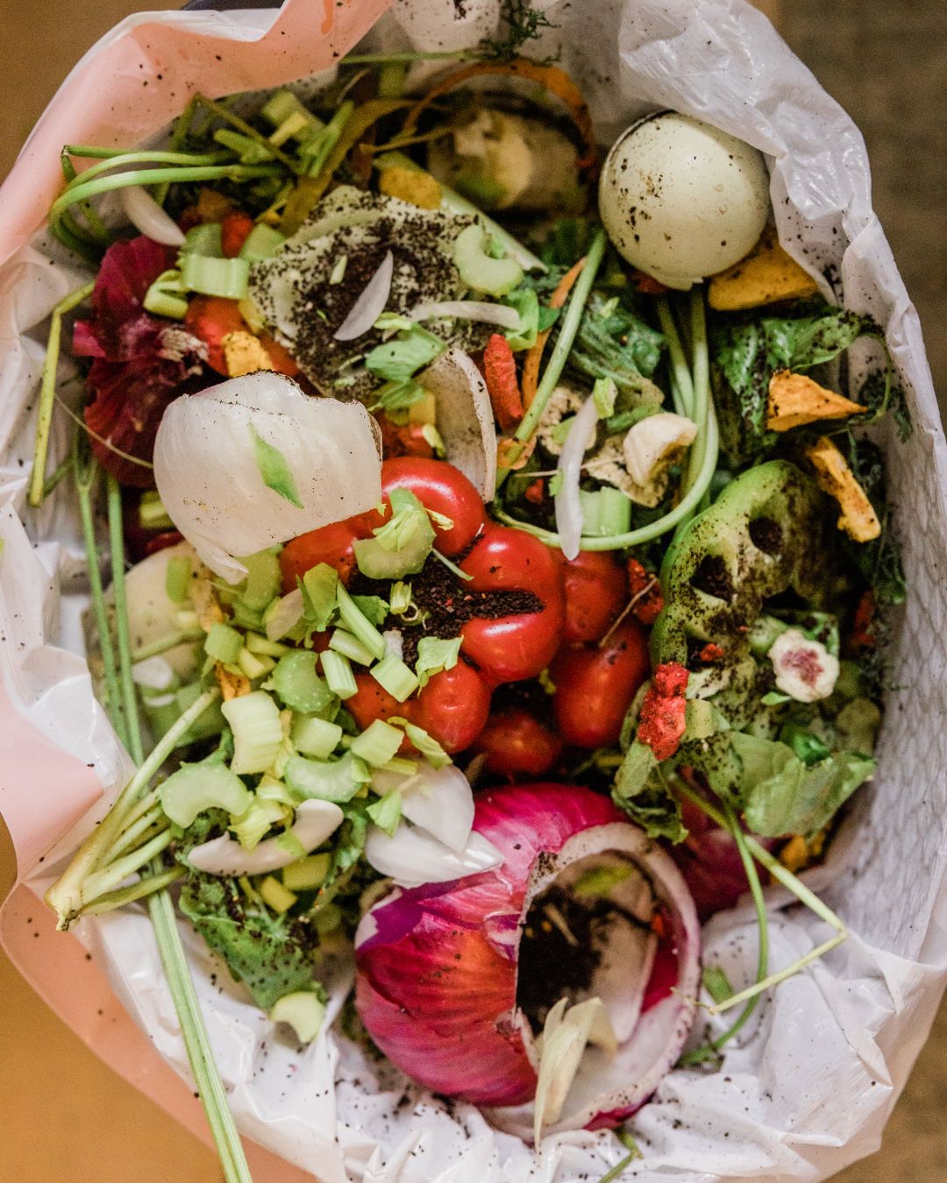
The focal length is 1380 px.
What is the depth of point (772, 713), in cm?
34.3
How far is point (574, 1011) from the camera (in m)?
0.341
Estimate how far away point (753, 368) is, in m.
0.337
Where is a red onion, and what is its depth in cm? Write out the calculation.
Location: (483, 957)
Endpoints: (379, 1044), (682, 881)
Size in pixels = √((682 - 379)² + (1044 - 881)²) = 344 px
Actual size ≈ 8.4 cm
Distance = focal length × actual size / size in pixels = 1380 × 8.4 / 344 = 33.7 cm
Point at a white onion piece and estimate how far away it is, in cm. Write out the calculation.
Location: (237, 478)
Endpoints: (159, 485), (376, 442)
Size in pixels = √((376 - 159)² + (485 - 442)²) = 221 px
Actual size ≈ 4.8 cm
Distance = focal length × actual size / size in pixels = 1380 × 4.8 / 221 = 30.0 cm
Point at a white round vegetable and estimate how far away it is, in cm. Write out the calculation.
Location: (682, 199)
Endpoints: (611, 152), (753, 244)
Size in pixels = √((753 - 611)² + (244 - 152)²) = 169 px
Actual size ≈ 3.9 cm
Distance = focal length × actual size / size in pixels = 1380 × 3.9 / 169 = 31.8 cm
